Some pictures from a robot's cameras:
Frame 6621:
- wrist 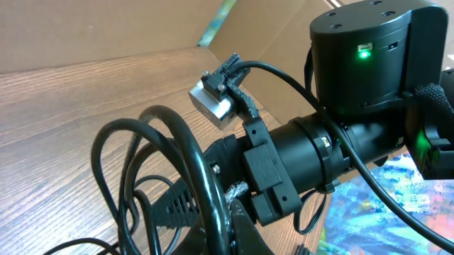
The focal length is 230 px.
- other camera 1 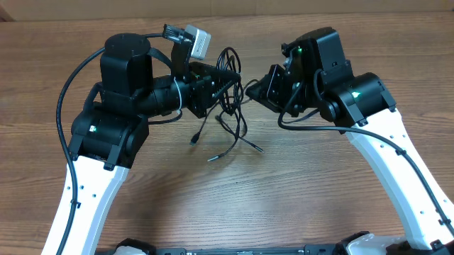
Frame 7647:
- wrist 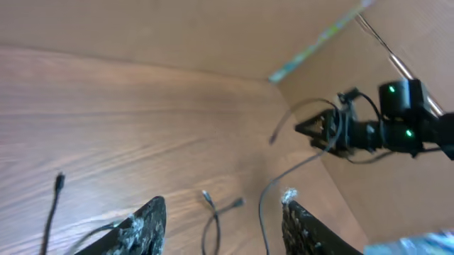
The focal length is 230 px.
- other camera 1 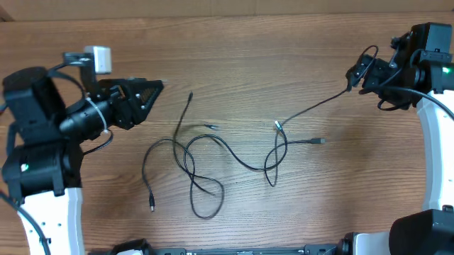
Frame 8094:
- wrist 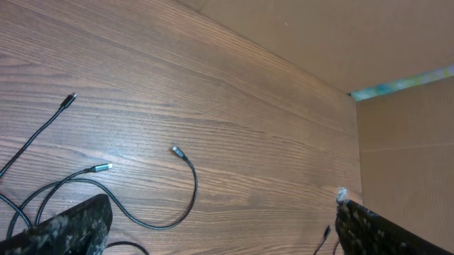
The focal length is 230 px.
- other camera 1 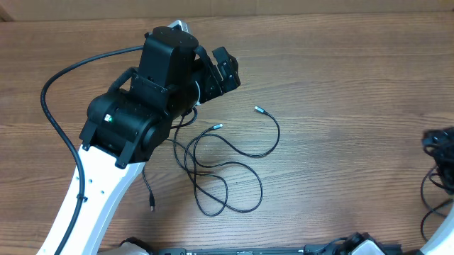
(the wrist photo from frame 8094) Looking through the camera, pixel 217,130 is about 21.3 inches away.
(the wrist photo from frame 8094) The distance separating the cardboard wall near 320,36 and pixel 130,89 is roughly 19.6 inches.
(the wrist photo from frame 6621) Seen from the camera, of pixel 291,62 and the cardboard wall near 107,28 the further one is pixel 291,62.
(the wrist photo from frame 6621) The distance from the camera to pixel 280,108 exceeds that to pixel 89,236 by 21.8 inches.
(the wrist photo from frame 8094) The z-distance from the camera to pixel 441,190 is 26.4 inches.
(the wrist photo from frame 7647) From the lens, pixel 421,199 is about 31.3 inches away.
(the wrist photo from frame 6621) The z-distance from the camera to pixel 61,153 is 17.4 inches.
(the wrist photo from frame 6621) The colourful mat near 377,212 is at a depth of 35.2 inches.
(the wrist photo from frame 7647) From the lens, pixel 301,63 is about 41.8 inches away.
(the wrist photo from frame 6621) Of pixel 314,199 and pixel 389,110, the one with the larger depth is pixel 314,199.
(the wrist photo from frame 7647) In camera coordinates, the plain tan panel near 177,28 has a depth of 23.7 inches.
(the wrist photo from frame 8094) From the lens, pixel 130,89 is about 17.5 inches away.
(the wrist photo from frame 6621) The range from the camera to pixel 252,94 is 38.8 inches.
